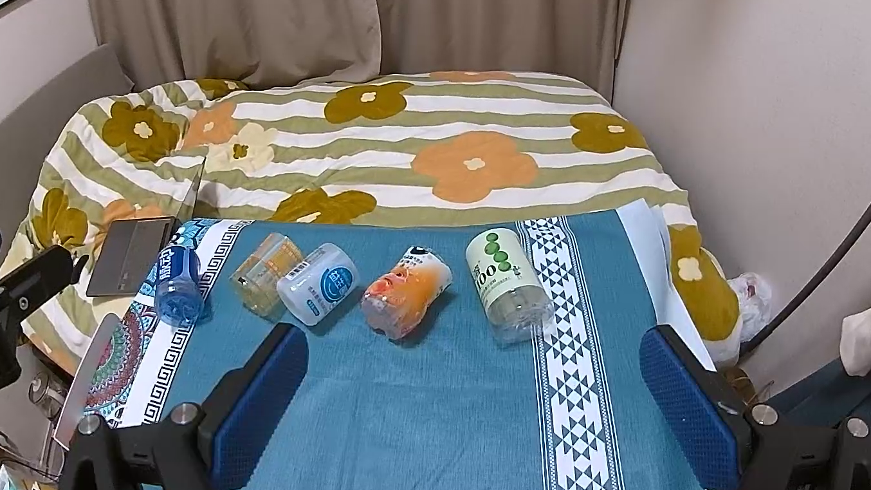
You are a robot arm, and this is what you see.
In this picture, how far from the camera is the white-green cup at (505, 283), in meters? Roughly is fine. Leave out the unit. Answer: 0.36
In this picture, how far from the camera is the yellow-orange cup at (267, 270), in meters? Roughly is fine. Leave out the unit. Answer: 0.37
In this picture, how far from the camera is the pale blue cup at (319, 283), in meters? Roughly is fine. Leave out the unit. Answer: 0.36
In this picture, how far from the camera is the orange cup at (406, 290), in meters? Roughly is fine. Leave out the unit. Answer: 0.36
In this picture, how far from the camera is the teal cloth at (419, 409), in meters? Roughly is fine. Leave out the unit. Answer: 0.32
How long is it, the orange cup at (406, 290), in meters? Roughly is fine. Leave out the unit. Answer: 0.10
